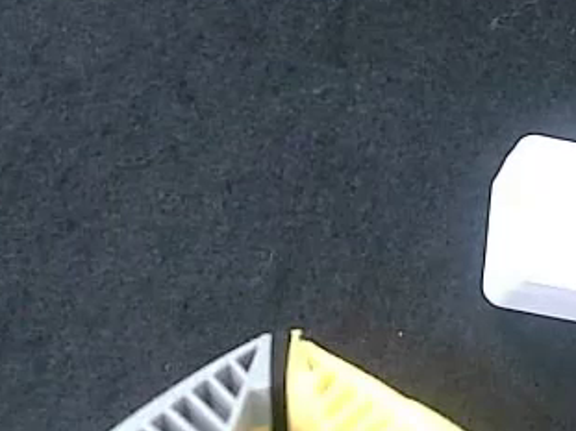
Nearer to camera: pixel (523,200), or pixel (286,2)? Return JSON.
Answer:
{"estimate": "pixel (523,200)"}
Please report the distance between the lens and pixel (349,26). Measure in metres. Return JSON.
Answer:
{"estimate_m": 0.194}
Pixel (43,424) is how far from the camera, in metres? Return JSON.
Answer:
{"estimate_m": 0.164}
What's the depth of pixel (395,259) in this frame, in metres? Return JSON.
Answer:
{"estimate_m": 0.171}
